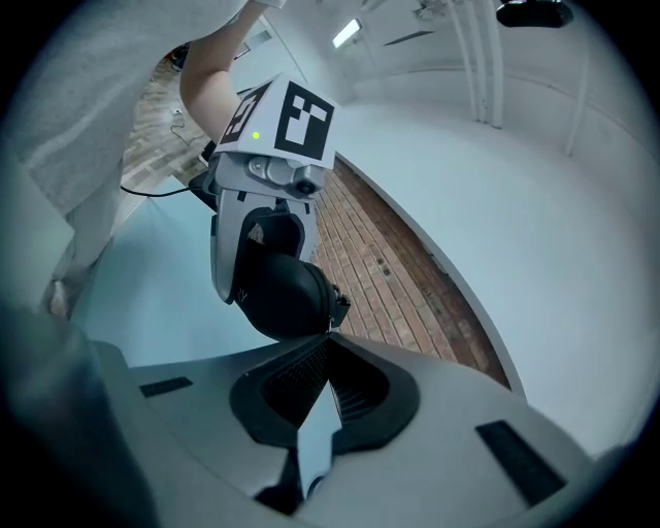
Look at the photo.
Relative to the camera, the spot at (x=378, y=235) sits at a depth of 888 mm.
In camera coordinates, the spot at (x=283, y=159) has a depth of 109 mm.
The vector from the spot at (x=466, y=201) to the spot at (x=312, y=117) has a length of 884 mm.
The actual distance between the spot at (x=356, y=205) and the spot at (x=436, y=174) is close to 578 mm.
